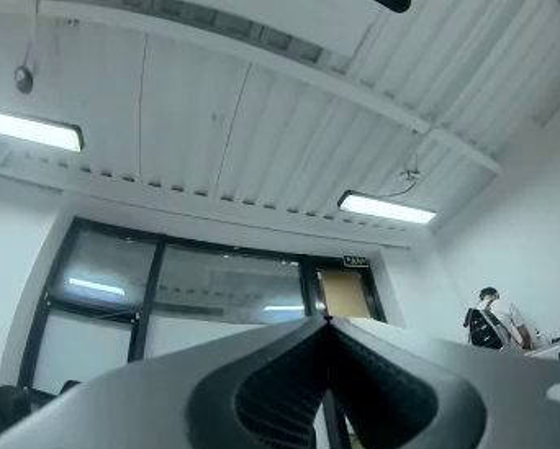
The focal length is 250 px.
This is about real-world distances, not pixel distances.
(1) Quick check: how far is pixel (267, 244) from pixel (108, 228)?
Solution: 1.72 m
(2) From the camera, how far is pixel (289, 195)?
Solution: 2.62 m
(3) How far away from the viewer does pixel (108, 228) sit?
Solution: 2.43 m
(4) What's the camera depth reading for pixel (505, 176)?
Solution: 2.12 m
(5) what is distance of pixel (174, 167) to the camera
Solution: 2.25 m
